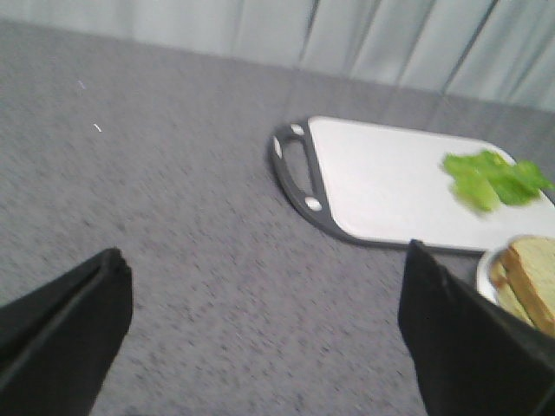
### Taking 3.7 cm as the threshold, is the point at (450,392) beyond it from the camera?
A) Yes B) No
A

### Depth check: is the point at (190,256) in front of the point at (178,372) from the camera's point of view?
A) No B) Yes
A

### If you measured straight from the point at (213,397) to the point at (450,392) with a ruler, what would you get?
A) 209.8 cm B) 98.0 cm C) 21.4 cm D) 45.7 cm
C

